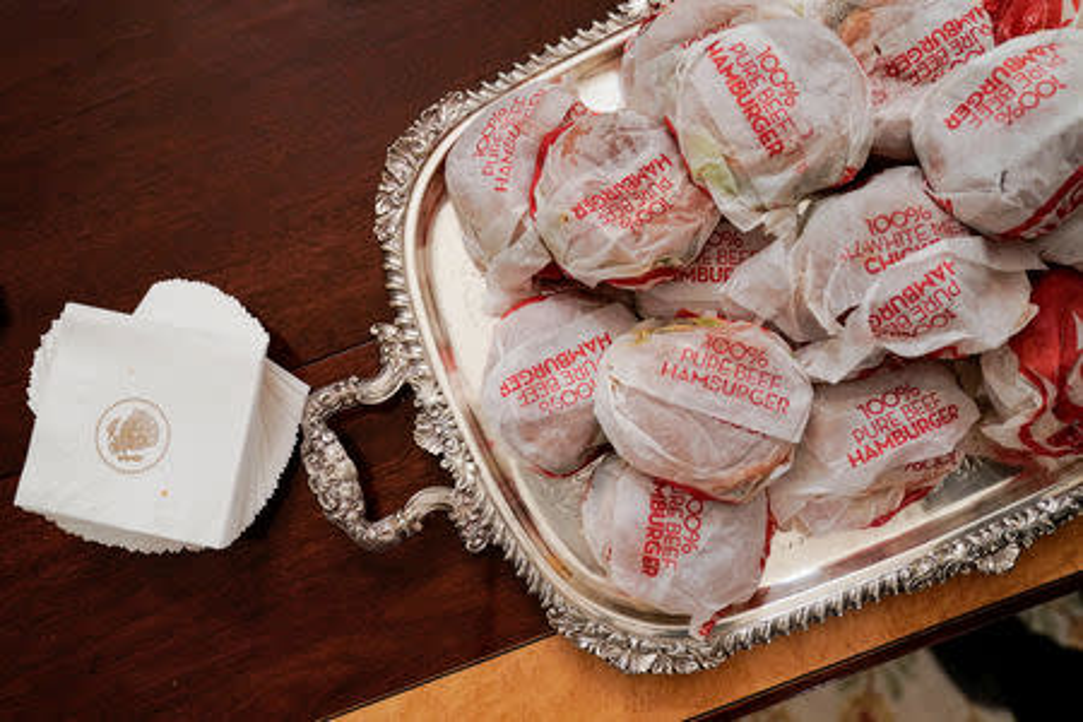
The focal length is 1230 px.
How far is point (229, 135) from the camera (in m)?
0.80
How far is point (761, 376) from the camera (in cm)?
59.5
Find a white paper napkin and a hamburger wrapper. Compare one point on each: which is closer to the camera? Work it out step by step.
White paper napkin: pixel (263, 417), depth: about 73.9 cm
Hamburger wrapper: pixel (932, 306), depth: about 58.6 cm
Comparison: 58.6 < 73.9
Closer to the camera: hamburger wrapper
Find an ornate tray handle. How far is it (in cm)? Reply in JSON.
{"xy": [342, 468], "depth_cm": 71.8}
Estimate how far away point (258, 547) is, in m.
0.77
